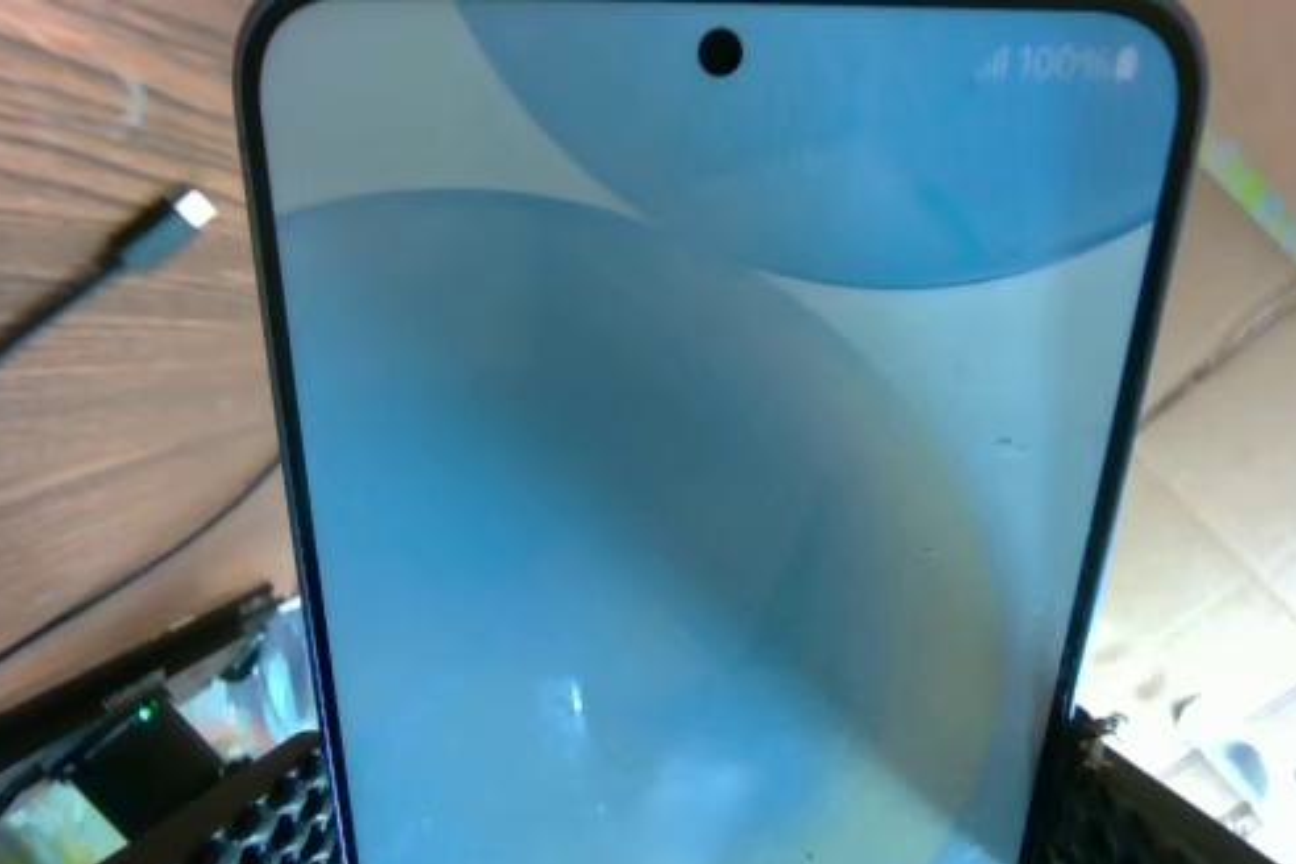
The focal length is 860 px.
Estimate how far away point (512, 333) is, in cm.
7.5
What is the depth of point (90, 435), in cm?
30.1
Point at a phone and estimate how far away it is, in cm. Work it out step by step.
Location: (715, 259)
Edges: (288, 474), (1120, 474)
Apparent size = 1120 - 288 = 832 px
Physical size ≈ 7.6 cm
Distance from the camera = focal length × physical size / apparent size = 860 × 7.6 / 832 = 7.9 cm
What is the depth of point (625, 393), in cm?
7.6
